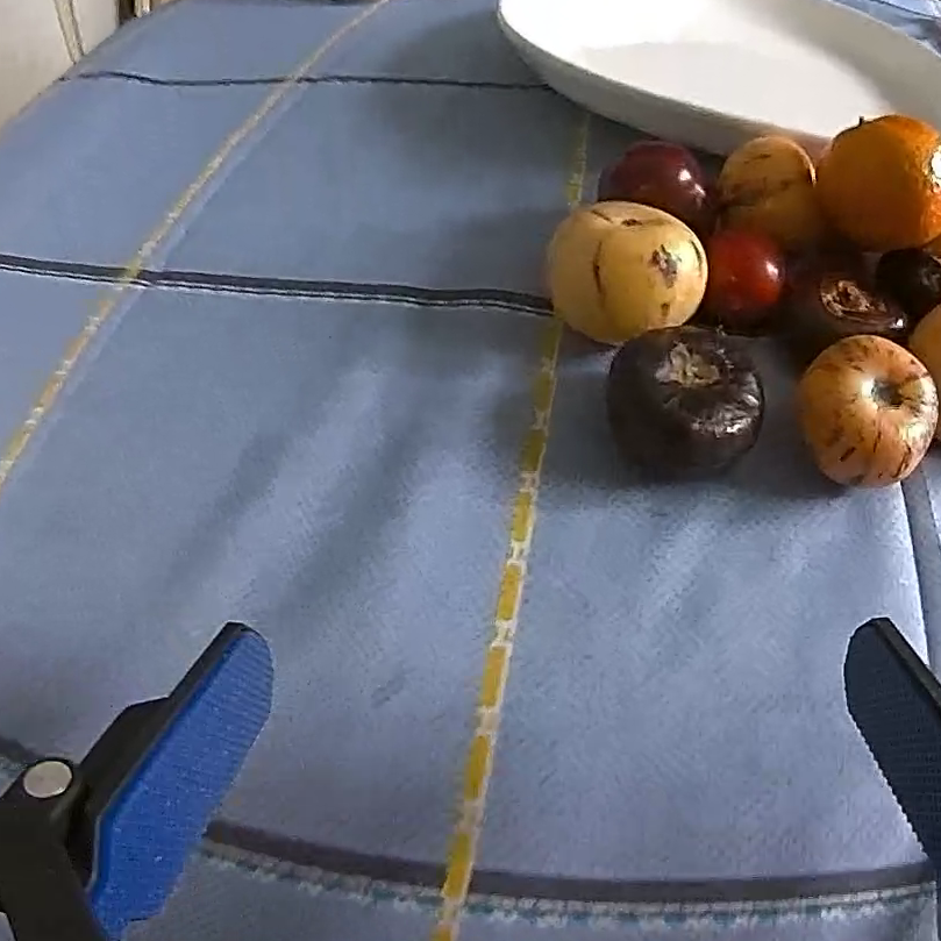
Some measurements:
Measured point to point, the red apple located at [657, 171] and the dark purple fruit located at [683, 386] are 3 inches apart.
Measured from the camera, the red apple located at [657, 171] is 8 inches away.
